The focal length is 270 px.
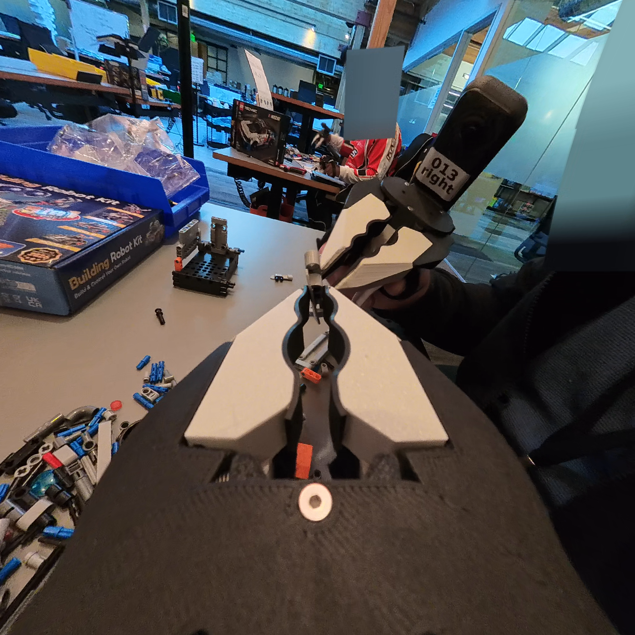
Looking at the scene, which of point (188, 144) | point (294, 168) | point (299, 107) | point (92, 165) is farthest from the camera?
point (299, 107)

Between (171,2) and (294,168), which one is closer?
(294,168)

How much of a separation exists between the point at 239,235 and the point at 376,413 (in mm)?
565

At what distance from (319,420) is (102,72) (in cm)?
318.9

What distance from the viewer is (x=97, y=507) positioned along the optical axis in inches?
2.04

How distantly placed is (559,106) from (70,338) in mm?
3206

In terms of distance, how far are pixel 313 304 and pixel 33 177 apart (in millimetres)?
553

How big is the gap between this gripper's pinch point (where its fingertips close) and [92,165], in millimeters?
469

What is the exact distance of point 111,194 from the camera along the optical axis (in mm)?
427

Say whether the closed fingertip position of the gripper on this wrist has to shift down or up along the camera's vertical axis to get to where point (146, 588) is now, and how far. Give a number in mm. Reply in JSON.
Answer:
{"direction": "down", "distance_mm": 56}

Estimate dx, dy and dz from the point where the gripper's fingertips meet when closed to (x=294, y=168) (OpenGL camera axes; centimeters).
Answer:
(-13.5, 87.5, -143.6)

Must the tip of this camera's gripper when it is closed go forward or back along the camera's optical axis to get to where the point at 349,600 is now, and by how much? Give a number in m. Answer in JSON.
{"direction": "back", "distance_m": 0.113}

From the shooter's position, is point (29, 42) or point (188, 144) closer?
point (188, 144)

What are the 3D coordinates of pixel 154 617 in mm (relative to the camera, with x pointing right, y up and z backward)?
(-23, -42, -37)

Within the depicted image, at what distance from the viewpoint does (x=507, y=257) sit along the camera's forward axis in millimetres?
3601

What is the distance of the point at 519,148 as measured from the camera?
7.722 ft

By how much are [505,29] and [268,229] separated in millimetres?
4286

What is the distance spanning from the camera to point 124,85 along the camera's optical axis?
230.8 centimetres

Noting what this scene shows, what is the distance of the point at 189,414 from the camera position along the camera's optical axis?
0.228 ft

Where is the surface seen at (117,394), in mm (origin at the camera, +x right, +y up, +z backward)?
(-178, -69, -238)

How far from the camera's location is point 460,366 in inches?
14.02

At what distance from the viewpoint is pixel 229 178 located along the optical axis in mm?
3704

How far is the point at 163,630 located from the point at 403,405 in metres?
0.060

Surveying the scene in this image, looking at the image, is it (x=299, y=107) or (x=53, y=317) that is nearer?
(x=53, y=317)

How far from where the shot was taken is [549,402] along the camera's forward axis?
24.1 centimetres

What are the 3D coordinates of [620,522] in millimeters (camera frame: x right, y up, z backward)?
(192, -130, -169)

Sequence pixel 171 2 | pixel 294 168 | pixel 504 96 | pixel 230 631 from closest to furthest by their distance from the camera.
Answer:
pixel 230 631 < pixel 504 96 < pixel 294 168 < pixel 171 2
